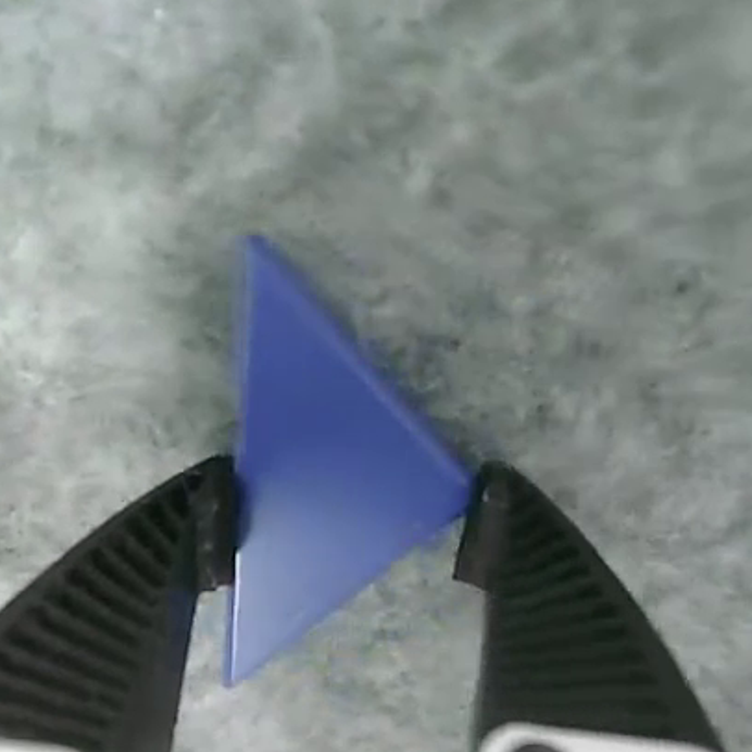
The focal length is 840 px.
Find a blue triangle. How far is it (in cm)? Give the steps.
Location: (349, 482)
Edge pixels: (235, 460), (466, 470)
Apparent size = √((466 − 235)² + (470 − 460)²) = 231 px
Physical size ≈ 3.2 cm
Depth = focal length × physical size ÷ apparent size = 840 × 3.2 ÷ 231 = 11.6 cm
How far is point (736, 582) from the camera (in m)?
0.123
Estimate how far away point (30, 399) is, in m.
0.125
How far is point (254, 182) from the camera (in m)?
0.112
